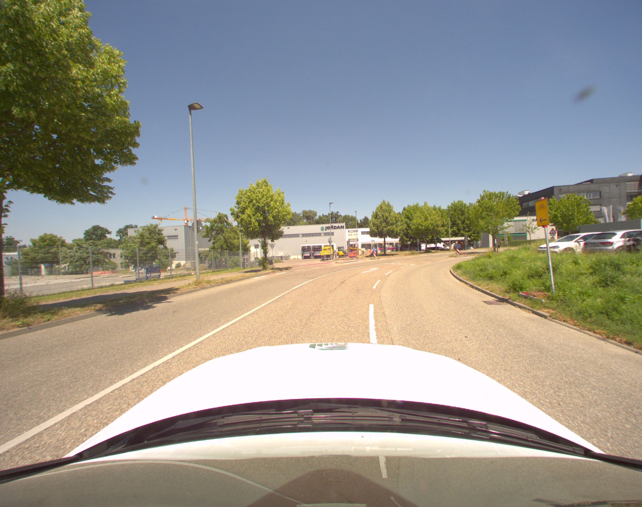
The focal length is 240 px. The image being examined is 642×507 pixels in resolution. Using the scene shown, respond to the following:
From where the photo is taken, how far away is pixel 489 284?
352 inches

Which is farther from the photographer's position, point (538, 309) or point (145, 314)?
point (145, 314)

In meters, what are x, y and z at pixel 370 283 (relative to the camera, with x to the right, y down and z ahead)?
(2.13, 1.45, 11.37)

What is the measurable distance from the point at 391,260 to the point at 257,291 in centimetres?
2382

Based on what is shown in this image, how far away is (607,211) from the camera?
5081cm

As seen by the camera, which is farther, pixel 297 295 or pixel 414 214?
pixel 414 214

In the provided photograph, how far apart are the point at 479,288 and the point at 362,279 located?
561 cm

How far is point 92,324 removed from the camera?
17.5 ft

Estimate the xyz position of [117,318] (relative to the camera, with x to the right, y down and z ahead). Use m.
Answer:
(-5.09, 1.60, 5.88)

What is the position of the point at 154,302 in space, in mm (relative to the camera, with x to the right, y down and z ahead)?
(-5545, 1608, 7795)

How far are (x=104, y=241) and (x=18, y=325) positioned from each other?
54367mm

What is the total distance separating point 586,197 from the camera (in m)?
38.1

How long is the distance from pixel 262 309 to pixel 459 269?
1306 centimetres

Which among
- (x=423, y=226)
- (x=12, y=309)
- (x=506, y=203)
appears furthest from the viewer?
(x=423, y=226)

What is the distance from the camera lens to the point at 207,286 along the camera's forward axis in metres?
10.6

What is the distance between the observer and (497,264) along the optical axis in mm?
13050

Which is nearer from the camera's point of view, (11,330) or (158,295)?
(11,330)

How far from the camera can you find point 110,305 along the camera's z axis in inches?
263

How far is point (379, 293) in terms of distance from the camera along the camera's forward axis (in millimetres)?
8685

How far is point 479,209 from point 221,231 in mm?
41817

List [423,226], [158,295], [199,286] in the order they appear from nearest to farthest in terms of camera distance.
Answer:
[158,295] < [199,286] < [423,226]

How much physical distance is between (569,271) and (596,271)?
2597mm

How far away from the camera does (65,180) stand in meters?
6.75
